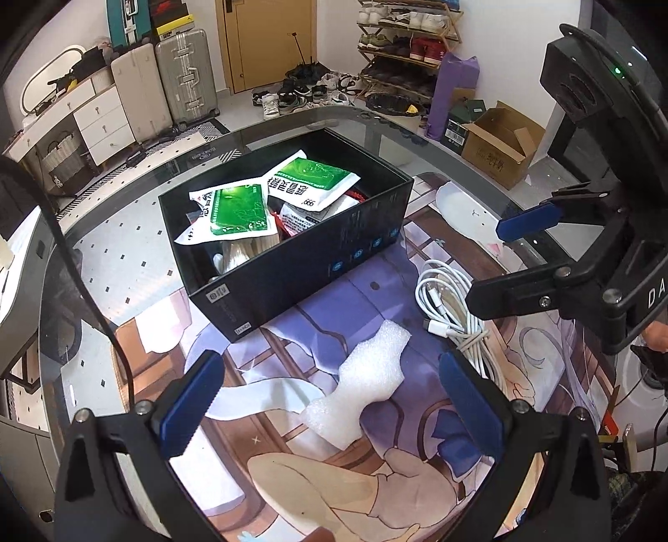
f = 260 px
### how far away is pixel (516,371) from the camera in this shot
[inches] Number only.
6.7

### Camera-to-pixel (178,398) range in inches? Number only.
2.7

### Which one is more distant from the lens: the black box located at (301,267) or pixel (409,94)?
pixel (409,94)

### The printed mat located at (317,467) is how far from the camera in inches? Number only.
5.3

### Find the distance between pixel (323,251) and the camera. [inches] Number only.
6.8

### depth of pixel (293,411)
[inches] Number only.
6.2

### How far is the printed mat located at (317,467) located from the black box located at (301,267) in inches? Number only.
5.4

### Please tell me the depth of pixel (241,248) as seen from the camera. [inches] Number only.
6.6

